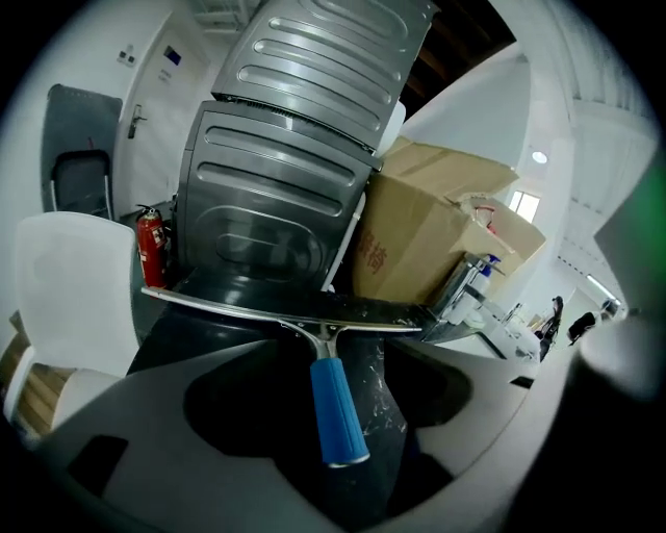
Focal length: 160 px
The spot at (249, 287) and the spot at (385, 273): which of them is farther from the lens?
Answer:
The spot at (385, 273).
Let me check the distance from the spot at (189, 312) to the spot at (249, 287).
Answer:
It's about 7.0 centimeters.
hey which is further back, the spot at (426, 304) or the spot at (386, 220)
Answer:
My answer is the spot at (386, 220).
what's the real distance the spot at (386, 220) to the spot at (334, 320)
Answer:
roughly 39.0 centimeters
